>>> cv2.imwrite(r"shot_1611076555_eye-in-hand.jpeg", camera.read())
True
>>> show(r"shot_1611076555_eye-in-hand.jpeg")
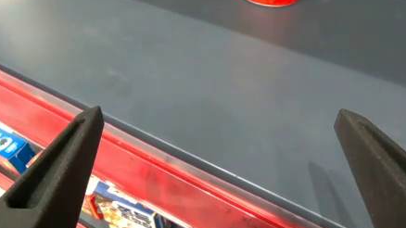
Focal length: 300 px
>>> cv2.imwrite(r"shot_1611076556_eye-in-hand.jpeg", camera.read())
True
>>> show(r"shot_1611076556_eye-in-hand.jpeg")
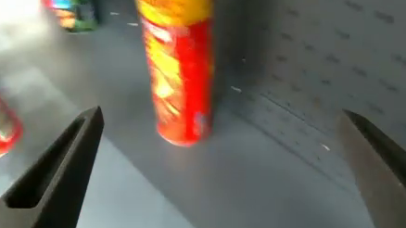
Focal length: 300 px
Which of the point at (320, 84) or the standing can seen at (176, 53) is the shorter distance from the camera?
standing can seen at (176, 53)
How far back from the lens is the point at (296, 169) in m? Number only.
0.380
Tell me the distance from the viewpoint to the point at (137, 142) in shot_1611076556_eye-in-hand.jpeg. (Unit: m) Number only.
0.409
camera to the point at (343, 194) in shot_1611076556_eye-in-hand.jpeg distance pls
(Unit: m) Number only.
0.356
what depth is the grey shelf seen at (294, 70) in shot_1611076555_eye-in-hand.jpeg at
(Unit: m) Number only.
0.227
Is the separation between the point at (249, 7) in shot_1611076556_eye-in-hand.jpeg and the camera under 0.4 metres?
yes
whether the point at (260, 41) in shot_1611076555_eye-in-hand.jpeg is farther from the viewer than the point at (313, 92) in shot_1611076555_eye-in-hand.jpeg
yes
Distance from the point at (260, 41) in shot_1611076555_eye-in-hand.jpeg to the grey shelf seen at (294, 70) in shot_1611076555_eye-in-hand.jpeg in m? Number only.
0.041
